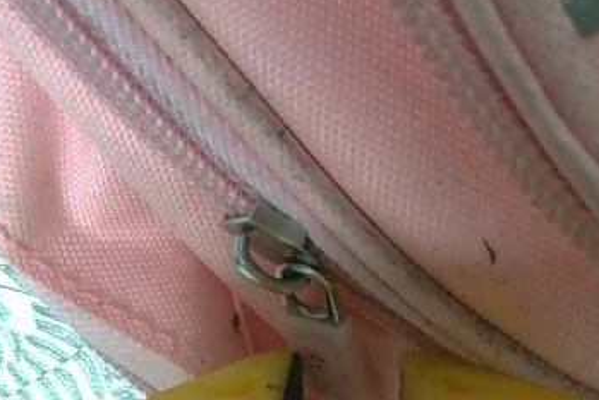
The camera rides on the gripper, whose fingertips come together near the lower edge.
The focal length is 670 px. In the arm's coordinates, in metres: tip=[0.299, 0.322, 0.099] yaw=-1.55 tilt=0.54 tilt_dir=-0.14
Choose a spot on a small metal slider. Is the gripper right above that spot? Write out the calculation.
Small metal slider: pixel (284, 266)
Where the gripper would land: (351, 381)
Error right in the image: about -0.009 m
Error up in the image: about 0.018 m
Image right, in the arm's axes = (cos(yaw), sin(yaw)) = (cos(-1.55), sin(-1.55)) = (0.021, -1.000)
Image up, in the arm's axes = (-sin(yaw), cos(yaw)) = (1.000, 0.021)
Move = error right * image right + error up * image up = -0.009 * (0.021, -1.000) + 0.018 * (1.000, 0.021) = (0.018, 0.009) m
Target = tip + move = (0.299, 0.322) + (0.018, 0.009) = (0.317, 0.331) m
Distance to move = sqrt(0.018^2 + 0.009^2) = 0.02012 m
Lined up (within 0.02 m)? 0.02012 >= 0.02, so no
